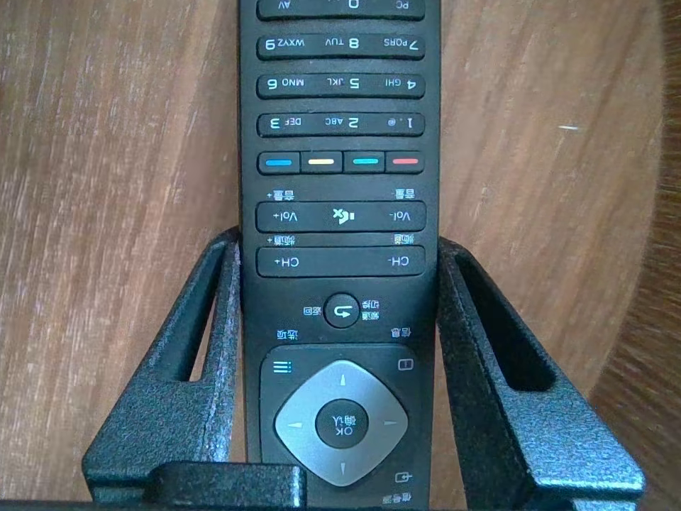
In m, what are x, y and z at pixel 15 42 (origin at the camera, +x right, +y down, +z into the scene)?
(-0.087, -0.057, 0.116)

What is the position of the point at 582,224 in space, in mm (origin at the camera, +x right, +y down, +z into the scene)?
(81, -10, 163)

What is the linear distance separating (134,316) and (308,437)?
0.210ft

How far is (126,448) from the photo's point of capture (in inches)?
2.49

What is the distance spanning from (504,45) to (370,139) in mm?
69

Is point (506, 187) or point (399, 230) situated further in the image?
point (506, 187)

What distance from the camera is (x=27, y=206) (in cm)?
12.5

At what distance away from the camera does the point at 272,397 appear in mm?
107

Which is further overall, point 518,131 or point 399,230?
point 518,131

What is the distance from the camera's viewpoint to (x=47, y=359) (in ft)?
0.43

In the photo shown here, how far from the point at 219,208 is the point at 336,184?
0.137 ft

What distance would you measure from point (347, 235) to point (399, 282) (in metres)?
0.02

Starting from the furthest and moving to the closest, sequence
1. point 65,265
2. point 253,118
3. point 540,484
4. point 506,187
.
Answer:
point 506,187 → point 65,265 → point 253,118 → point 540,484

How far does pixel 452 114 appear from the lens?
148mm

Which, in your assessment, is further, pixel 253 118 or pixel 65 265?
pixel 65 265

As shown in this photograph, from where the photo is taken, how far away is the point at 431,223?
10.9 centimetres

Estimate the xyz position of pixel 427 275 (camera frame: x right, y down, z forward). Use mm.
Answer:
(20, 5, 109)

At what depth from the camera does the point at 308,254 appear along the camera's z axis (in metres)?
0.11

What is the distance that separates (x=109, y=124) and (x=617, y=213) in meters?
0.16

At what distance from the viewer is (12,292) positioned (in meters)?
0.13

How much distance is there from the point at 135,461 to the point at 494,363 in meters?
0.06

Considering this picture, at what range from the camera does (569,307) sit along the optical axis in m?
0.17

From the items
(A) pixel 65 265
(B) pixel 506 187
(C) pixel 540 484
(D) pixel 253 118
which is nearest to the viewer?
(C) pixel 540 484
